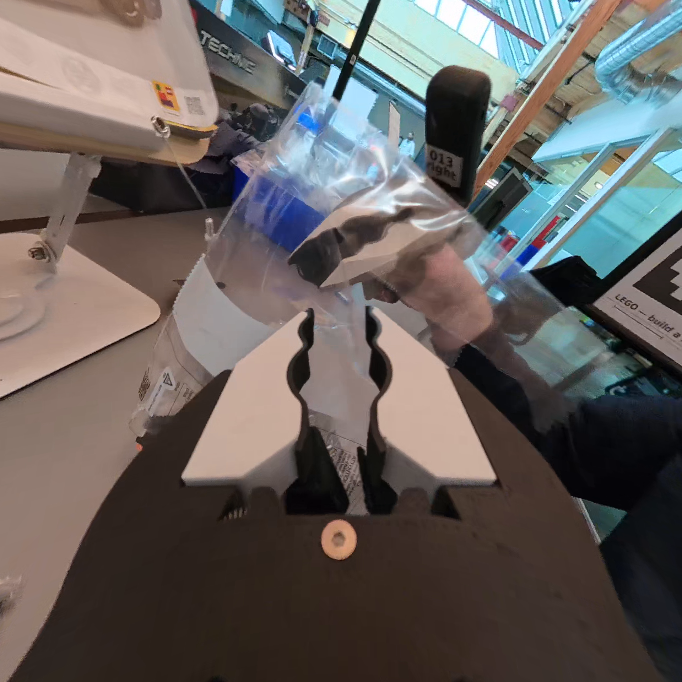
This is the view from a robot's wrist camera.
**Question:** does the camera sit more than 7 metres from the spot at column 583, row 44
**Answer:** no

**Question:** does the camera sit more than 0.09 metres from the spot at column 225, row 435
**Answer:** no

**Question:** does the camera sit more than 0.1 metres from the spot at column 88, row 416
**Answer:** yes

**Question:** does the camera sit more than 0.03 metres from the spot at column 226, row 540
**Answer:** yes

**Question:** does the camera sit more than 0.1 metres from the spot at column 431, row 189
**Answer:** yes

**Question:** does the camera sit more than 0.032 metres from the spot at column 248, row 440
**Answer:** yes

